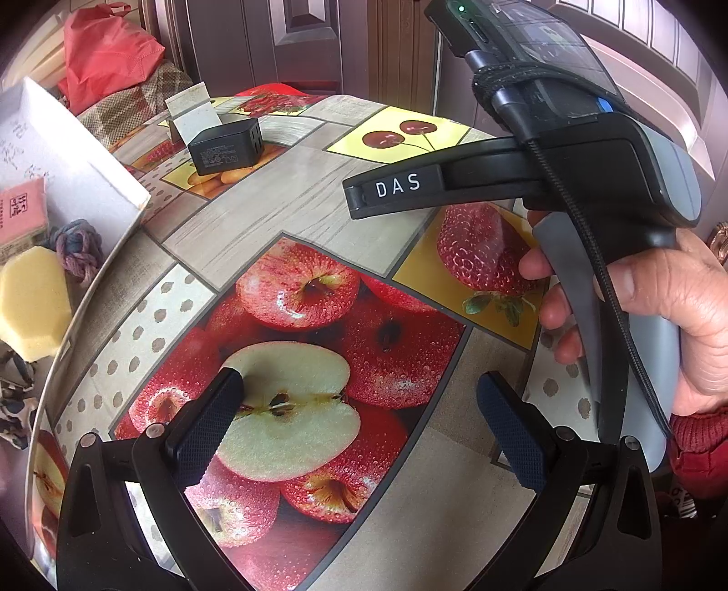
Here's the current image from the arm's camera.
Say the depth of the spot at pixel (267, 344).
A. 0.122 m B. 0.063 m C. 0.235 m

A

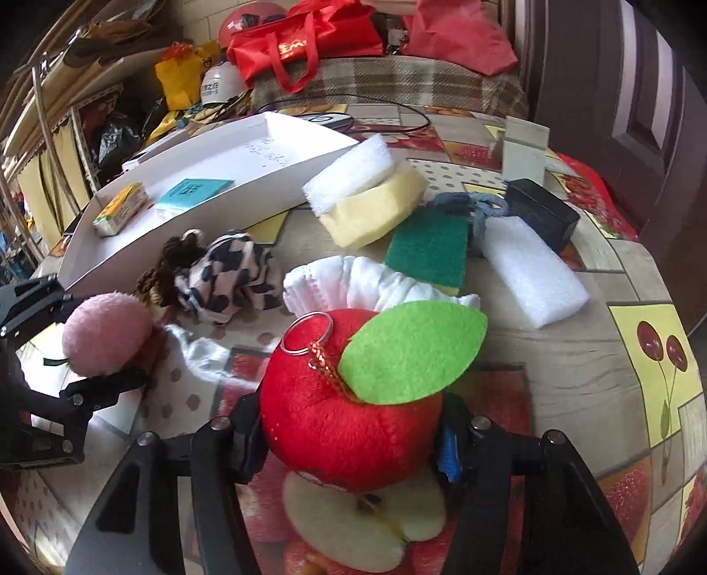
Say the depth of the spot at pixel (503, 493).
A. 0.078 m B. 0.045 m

B

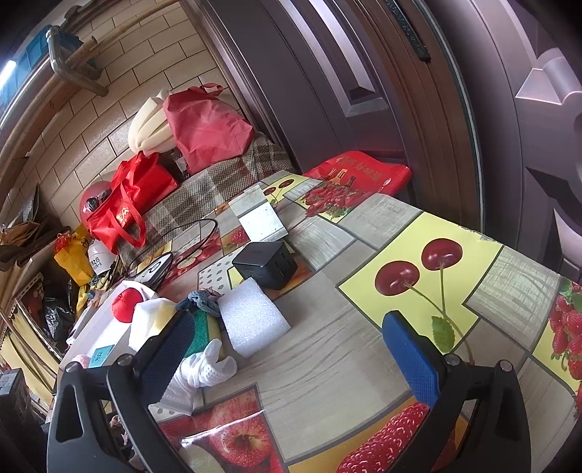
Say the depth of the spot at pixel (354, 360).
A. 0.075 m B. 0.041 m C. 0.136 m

C

